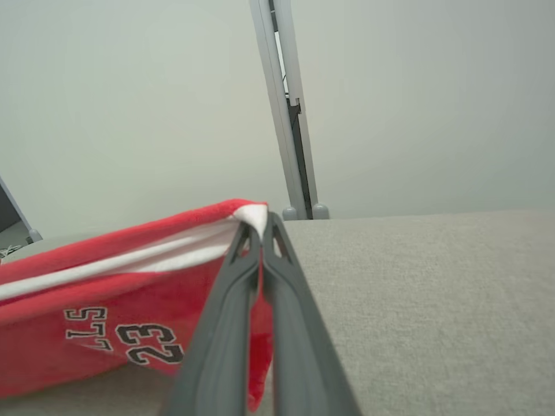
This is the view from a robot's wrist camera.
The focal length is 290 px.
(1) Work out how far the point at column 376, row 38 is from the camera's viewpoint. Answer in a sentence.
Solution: It's 0.538 m away.
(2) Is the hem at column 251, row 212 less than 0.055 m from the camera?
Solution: no
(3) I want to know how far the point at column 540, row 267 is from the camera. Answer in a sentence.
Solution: Its depth is about 0.254 m.
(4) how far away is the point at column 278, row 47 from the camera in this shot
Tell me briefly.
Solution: Close to 0.583 m.
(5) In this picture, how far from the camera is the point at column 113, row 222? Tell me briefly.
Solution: Roughly 0.883 m.
